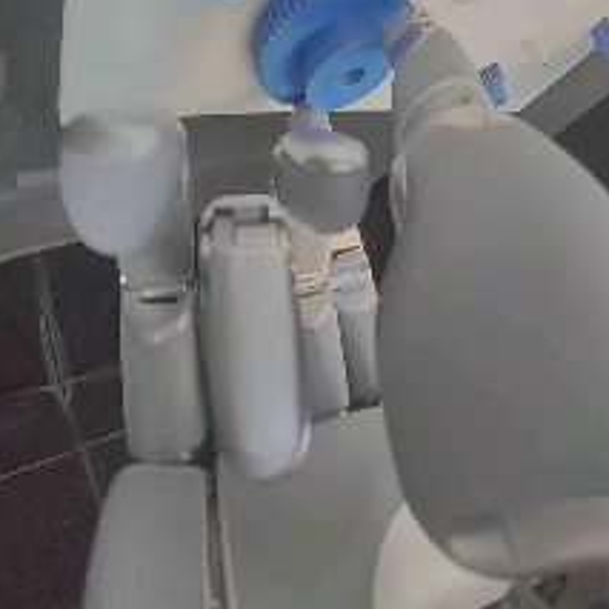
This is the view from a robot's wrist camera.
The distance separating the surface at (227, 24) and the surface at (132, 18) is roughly three centimetres.
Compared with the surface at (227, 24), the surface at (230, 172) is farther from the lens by eleven centimetres.
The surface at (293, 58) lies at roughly eleven centimetres from the camera.
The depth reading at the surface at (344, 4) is ten centimetres.
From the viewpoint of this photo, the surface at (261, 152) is twenty-one centimetres away.
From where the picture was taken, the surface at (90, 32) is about nine centimetres away.
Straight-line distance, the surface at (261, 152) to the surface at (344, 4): eleven centimetres.
